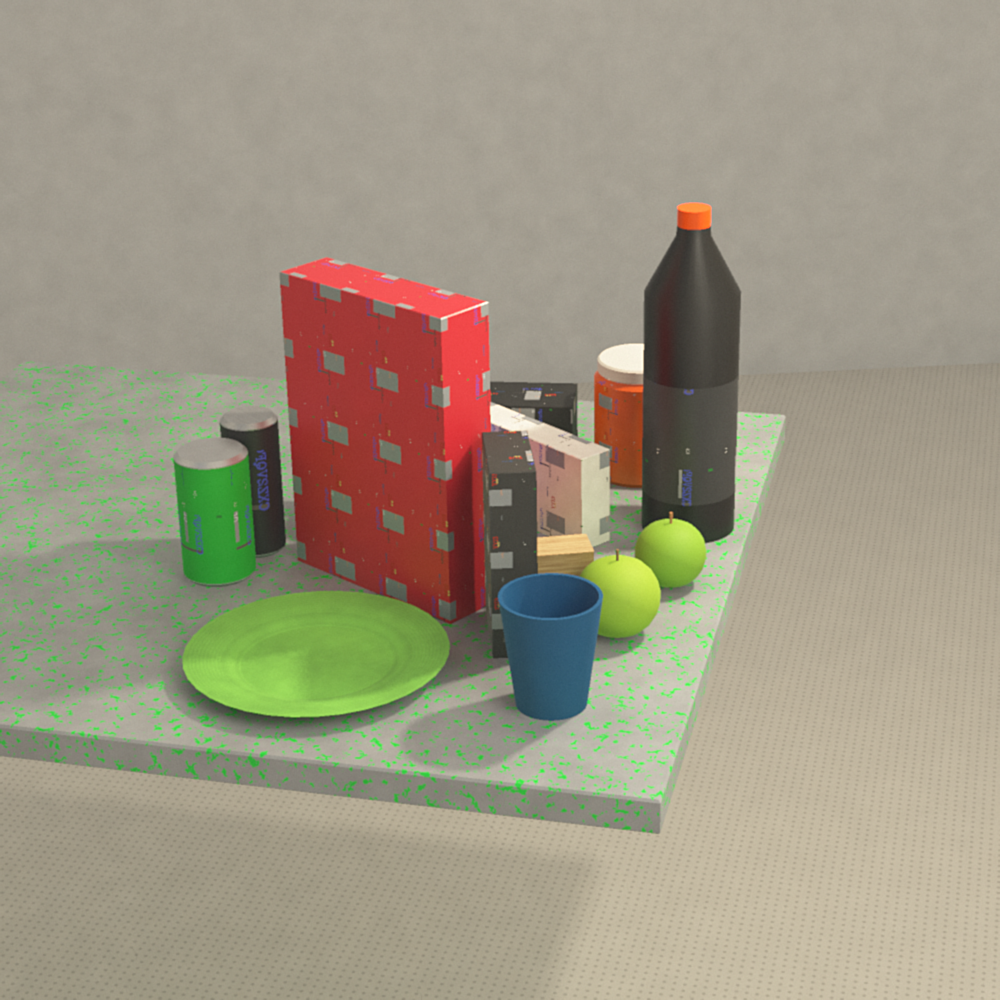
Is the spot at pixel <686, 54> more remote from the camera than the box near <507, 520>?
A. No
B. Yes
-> B. Yes
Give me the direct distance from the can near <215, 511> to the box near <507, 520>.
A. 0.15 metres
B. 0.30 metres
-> B. 0.30 metres
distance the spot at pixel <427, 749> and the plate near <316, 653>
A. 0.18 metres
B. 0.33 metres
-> A. 0.18 metres
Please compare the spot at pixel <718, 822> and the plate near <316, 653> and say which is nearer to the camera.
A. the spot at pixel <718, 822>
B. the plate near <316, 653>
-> B. the plate near <316, 653>
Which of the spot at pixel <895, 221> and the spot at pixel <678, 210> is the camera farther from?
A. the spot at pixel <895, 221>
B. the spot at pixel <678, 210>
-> A. the spot at pixel <895, 221>
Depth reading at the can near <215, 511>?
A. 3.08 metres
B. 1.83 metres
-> B. 1.83 metres
